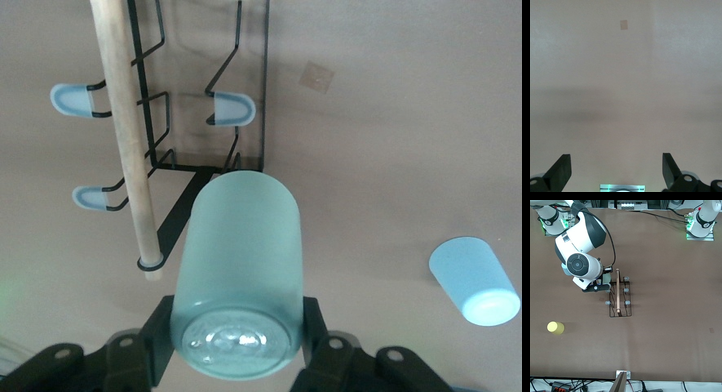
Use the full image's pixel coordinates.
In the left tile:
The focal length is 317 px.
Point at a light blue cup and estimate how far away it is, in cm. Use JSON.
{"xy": [475, 281], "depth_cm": 34.4}
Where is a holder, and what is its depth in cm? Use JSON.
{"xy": [234, 110], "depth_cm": 19.1}
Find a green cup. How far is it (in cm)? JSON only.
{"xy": [239, 268], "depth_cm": 13.8}
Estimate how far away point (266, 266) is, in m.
0.141
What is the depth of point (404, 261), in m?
0.421
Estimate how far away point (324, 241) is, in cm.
41.7
